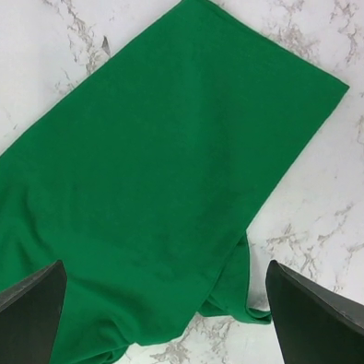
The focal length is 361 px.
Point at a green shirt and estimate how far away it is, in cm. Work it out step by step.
Location: (144, 184)
Endpoints: (43, 117), (189, 321)
Size in pixels = sqrt((189 - 43)**2 + (321 - 117)**2) = 251 px
Actual size ~ 20.9 cm
Distance = focal length * actual size / size in pixels = 361 * 20.9 / 251 = 30.1 cm
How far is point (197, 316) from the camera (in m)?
0.318
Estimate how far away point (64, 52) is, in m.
0.293
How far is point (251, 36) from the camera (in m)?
0.282
